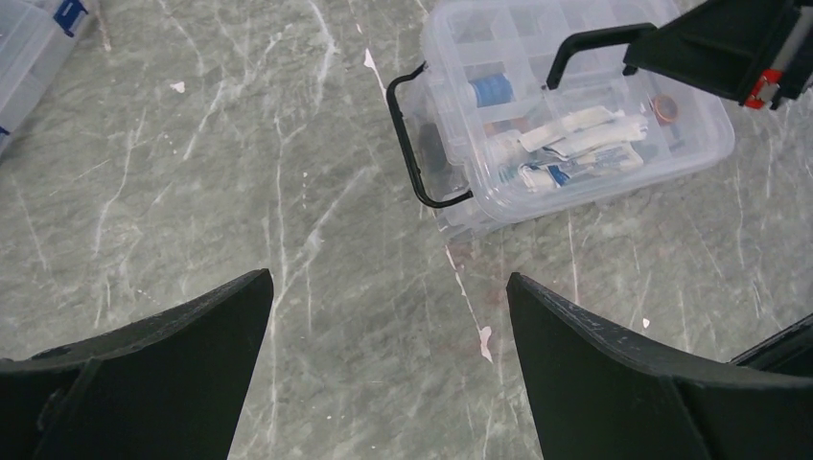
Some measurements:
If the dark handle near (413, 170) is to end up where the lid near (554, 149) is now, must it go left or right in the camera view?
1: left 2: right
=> 2
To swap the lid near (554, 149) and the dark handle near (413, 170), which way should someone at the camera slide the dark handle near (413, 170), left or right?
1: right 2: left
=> 1
